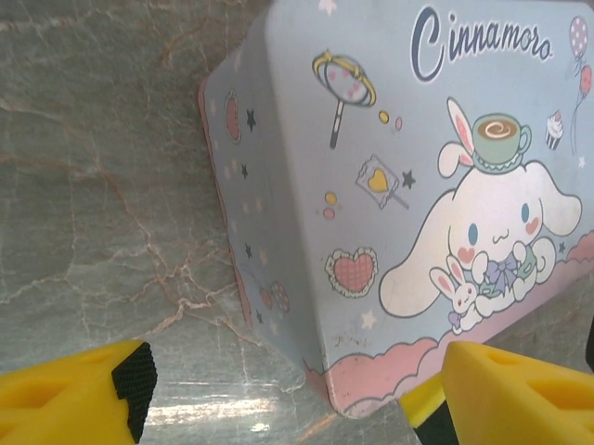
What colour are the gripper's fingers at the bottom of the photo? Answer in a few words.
Yellow and black
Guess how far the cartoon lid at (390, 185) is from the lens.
113 millimetres
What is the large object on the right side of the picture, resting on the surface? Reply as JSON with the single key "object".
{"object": "decorated box"}
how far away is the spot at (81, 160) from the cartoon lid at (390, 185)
113 millimetres
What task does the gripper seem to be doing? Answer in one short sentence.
The gripper seems to be reaching for a decorated box.
